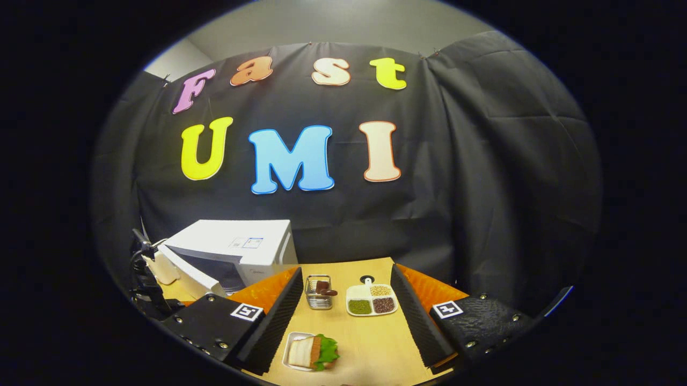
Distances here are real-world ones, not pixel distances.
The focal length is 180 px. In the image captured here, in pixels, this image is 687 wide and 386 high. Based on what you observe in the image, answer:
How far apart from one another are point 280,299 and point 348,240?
25.38 inches

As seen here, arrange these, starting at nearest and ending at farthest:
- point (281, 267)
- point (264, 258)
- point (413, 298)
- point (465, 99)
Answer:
point (413, 298) → point (264, 258) → point (281, 267) → point (465, 99)

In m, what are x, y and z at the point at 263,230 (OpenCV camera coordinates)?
(-0.256, 0.120, 0.486)

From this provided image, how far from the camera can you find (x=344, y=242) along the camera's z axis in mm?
711

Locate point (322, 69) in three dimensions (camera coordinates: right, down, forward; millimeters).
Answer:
(-109, -699, 604)

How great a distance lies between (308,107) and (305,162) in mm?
279

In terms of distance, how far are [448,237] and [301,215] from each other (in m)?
0.684

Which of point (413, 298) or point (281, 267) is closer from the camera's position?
point (413, 298)

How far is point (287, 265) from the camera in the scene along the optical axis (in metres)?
0.453

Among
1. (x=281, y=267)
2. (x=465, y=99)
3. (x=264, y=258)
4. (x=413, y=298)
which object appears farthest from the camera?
(x=465, y=99)

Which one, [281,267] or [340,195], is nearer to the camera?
[281,267]

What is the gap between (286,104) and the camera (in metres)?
0.605

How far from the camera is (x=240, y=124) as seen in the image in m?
0.568

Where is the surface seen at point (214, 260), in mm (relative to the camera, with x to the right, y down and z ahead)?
(-335, 186, 318)

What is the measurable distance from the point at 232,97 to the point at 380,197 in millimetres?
863

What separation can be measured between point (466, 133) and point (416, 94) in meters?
0.349

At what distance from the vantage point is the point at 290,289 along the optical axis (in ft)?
0.341

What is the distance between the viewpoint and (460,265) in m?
0.606

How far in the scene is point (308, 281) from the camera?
480mm

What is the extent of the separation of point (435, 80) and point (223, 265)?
1.305 metres

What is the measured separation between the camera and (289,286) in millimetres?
106

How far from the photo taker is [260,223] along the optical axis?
0.542 meters
